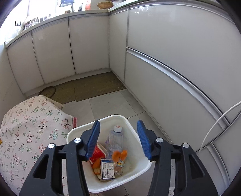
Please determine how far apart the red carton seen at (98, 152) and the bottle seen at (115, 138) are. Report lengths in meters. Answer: 0.125
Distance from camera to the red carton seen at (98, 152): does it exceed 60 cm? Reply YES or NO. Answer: NO
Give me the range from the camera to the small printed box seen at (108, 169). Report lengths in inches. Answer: 12.6
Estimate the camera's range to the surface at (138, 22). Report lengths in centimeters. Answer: 37.7
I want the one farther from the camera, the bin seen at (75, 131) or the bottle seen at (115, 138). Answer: bottle
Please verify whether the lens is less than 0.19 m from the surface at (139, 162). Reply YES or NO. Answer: NO
